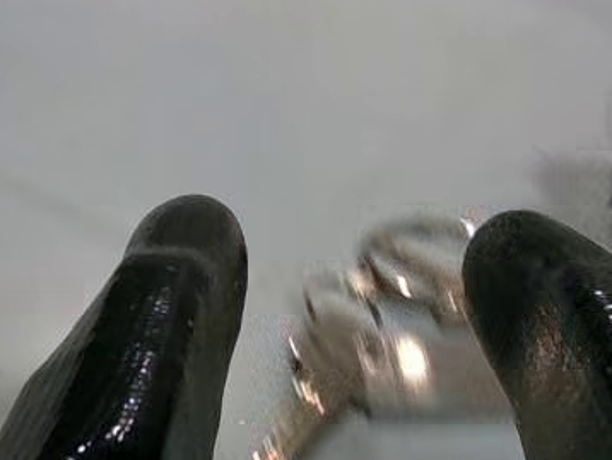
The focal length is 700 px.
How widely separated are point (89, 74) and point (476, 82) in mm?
167

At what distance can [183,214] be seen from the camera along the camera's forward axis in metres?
0.095

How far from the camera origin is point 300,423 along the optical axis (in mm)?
148

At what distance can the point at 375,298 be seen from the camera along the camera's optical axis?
18.1 cm

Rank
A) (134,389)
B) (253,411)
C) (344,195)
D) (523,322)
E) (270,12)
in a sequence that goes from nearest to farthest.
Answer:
(134,389)
(523,322)
(253,411)
(344,195)
(270,12)

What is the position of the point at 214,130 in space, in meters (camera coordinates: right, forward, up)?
(-0.031, 0.237, 0.034)

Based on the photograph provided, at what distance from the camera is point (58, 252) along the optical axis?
0.577ft

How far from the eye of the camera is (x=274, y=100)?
262mm

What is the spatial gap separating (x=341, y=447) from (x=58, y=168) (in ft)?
0.383

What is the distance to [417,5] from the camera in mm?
383

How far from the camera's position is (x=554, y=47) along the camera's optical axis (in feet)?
1.201

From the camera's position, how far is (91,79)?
25.0 cm

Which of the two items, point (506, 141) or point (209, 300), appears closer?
point (209, 300)

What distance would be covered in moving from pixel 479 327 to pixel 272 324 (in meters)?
0.073

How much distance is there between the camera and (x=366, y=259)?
0.194 metres

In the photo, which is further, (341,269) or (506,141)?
(506,141)

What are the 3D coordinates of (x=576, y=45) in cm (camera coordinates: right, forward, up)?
(14.9, 37.5, 10.2)

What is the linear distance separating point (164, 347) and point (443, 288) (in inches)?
5.21

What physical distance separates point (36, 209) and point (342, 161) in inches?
3.90

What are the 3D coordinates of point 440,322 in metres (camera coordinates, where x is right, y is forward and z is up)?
(0.034, 0.178, -0.023)

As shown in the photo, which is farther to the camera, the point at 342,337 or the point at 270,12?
the point at 270,12

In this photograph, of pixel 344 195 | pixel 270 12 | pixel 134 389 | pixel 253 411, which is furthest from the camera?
pixel 270 12

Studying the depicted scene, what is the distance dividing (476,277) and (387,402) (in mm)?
62
